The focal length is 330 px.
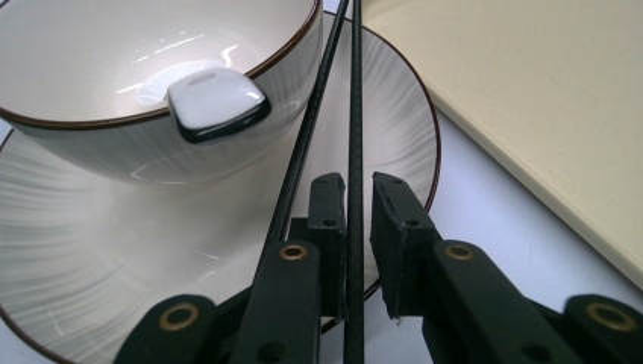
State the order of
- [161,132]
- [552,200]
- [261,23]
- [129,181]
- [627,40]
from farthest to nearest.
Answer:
1. [627,40]
2. [261,23]
3. [552,200]
4. [129,181]
5. [161,132]

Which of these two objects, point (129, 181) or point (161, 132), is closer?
point (161, 132)

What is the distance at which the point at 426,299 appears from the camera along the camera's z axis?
0.245ft

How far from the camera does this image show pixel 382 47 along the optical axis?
0.515ft

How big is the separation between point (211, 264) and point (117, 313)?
36mm

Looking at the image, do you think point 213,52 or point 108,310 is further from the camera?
point 213,52

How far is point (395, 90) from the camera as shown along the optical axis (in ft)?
0.497

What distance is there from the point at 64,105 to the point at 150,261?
67 mm

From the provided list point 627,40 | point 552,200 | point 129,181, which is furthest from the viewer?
point 627,40

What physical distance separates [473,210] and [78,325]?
6.14 inches

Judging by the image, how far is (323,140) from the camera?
6.32 inches

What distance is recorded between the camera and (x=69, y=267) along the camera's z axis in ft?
0.418

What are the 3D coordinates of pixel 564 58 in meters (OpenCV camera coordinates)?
(0.137, -0.070, 0.184)

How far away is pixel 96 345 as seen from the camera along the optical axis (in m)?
0.106

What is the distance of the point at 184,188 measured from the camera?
152 millimetres

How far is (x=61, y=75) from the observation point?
0.410 feet

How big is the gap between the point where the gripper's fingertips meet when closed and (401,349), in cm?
5.6

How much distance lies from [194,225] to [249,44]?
0.295ft

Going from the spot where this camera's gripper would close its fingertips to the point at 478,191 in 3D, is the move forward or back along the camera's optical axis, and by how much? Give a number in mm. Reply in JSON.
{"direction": "forward", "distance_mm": 33}

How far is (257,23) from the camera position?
155 mm

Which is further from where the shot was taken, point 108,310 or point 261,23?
point 261,23

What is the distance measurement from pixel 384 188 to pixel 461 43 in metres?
0.150

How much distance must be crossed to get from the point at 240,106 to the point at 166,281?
0.100 metres

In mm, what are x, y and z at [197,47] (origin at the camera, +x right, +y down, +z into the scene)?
(-60, -65, 159)

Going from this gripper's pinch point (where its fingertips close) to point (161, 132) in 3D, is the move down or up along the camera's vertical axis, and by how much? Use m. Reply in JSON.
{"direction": "up", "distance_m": 0.020}

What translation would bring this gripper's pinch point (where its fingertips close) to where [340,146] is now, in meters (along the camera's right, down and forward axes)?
(-0.001, -0.025, 0.044)

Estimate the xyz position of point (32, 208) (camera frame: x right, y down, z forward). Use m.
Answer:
(-0.120, 0.011, 0.135)
